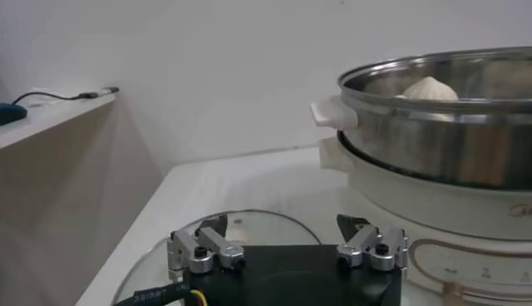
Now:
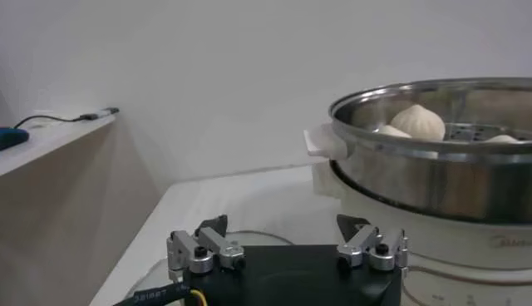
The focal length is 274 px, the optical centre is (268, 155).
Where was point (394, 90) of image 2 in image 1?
[405, 63]
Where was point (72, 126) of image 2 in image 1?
[71, 105]
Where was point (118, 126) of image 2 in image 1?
[118, 106]
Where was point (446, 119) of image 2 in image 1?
[460, 94]
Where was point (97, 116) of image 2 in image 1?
[97, 95]
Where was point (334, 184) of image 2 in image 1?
[343, 158]
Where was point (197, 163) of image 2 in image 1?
[199, 144]
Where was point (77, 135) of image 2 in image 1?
[76, 113]
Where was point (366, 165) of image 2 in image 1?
[378, 134]
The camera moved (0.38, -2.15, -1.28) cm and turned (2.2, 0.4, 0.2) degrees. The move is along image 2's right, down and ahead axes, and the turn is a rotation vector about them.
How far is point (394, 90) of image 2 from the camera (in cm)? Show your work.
Match in image 1: (405, 63)
Lens distortion: small
Corrected for the turn = (405, 63) rotated by (-2.2, -0.4, -0.2) degrees = (401, 74)
Parallax in y = 74 - 90 = -16 px
Pixels from centre = 74 - 155 = -81 px
Depth = (focal length × move down - pixels from centre × move ahead) / parallax = (274 × (-2.15) - (-81) × (-1.28)) / (-16) = (-589.1 - 103.68) / (-16) = -692.78 / (-16) = 43.3 cm
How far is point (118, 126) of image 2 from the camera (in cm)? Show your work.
Match in image 1: (118, 106)
Lens distortion: small
Corrected for the turn = (118, 106) rotated by (-2.2, -0.4, -0.2) degrees = (116, 117)
Parallax in y = 117 - 126 = -9 px, too small to triangulate
Depth by eye ≈ 68.3 cm
